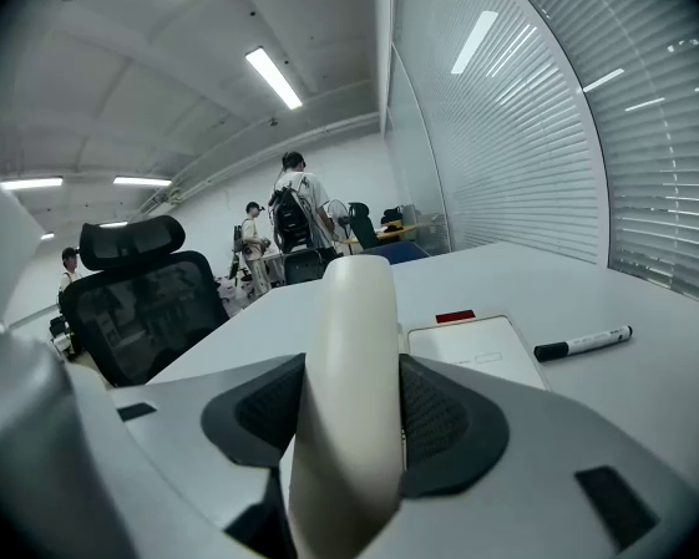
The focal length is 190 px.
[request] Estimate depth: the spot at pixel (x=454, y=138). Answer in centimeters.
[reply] roughly 74.8 cm
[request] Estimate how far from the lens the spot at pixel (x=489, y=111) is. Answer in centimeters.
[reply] roughly 42.3 cm
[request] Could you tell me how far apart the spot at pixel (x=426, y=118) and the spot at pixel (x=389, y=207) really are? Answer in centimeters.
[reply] roughly 250.4 cm
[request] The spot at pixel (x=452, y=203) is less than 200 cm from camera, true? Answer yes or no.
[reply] yes
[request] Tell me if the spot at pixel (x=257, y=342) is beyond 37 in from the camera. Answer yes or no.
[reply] no
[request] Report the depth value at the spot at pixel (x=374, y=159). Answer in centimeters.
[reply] roughly 315.4 cm
